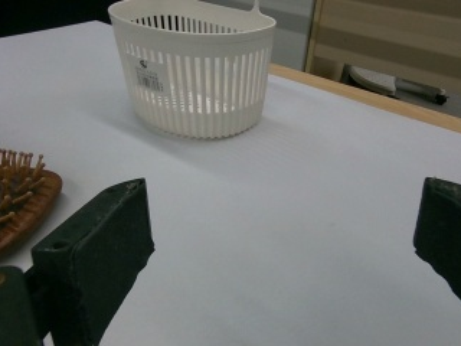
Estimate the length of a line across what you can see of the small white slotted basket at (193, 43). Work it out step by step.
Real span ≈ 13.1 cm
Edge pixels: (124, 69), (267, 69)
Span in the image = 267 − 124 = 143 px
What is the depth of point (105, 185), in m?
0.246
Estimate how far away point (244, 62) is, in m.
0.268
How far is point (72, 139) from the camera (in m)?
0.292
